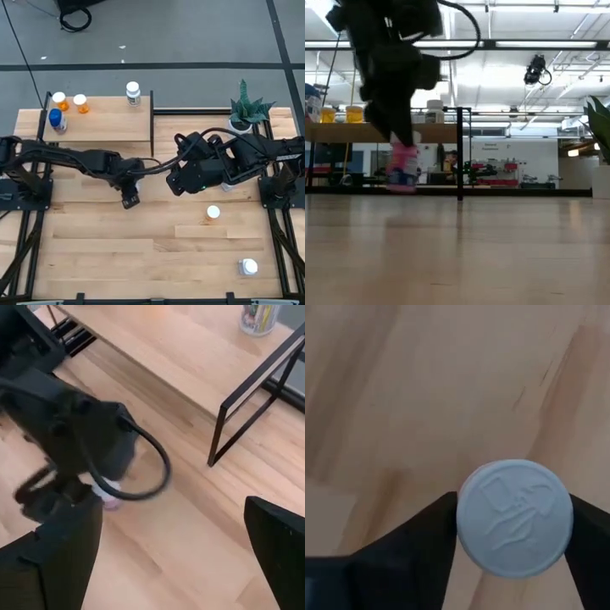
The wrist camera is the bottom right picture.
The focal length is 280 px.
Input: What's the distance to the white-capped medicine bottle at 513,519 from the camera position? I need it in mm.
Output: 84 mm
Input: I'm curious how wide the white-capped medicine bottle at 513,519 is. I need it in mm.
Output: 37 mm
